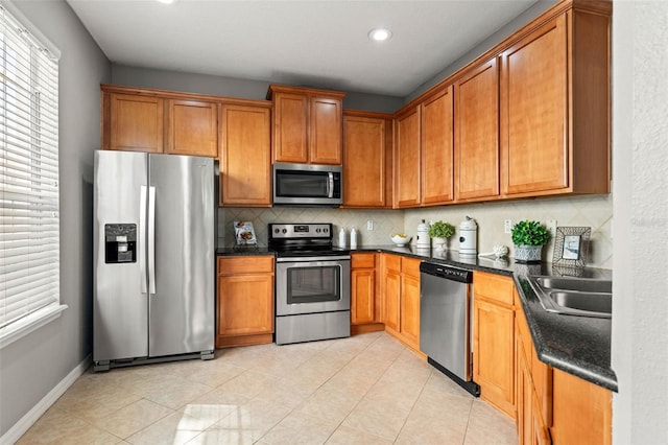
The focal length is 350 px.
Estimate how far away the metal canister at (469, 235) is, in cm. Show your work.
Edge pixels: (468, 215), (468, 255)
True size ≈ 34.6 cm
Size in pixels = 255 - 215 = 40 px
Depth = focal length · true size / size in pixels = 350 · 34.6 / 40 = 302.8 cm
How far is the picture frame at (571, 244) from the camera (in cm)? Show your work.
Edge pixels: (571, 226), (571, 266)
True size ≈ 25.1 cm
Size in pixels = 266 - 226 = 40 px
Depth = focal length · true size / size in pixels = 350 · 25.1 / 40 = 219.6 cm
